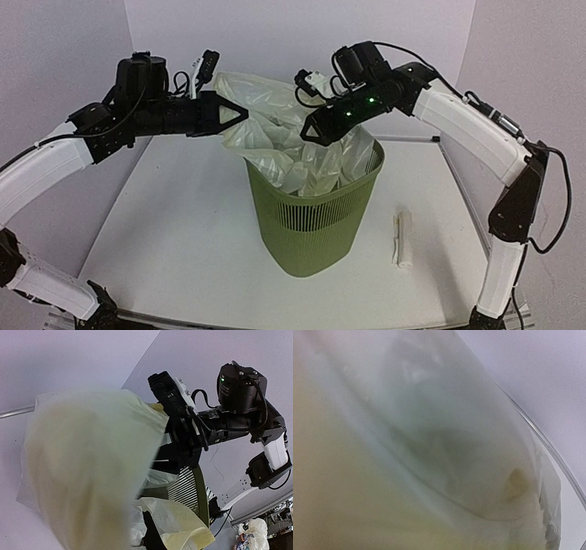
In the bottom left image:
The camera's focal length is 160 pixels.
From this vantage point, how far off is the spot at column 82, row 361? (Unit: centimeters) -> I'd say 54.6 centimeters.
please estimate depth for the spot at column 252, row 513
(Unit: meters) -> Somewhere near 0.637 meters.
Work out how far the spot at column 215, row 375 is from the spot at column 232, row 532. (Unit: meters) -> Roughly 0.840 meters.
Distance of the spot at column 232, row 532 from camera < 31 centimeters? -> No
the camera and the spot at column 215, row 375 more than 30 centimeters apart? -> Yes
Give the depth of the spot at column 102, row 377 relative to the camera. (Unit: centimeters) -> 71.7 centimeters or so.
